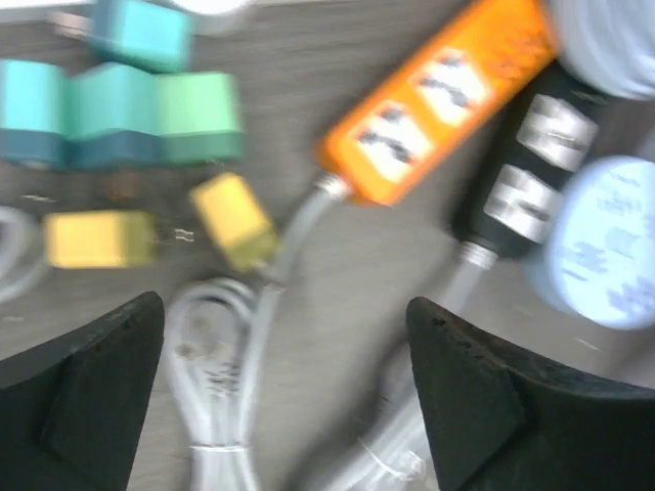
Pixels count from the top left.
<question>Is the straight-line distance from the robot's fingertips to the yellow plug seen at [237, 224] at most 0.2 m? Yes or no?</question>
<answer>Yes.</answer>
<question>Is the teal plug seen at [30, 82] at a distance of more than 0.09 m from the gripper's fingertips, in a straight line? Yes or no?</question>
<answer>Yes.</answer>
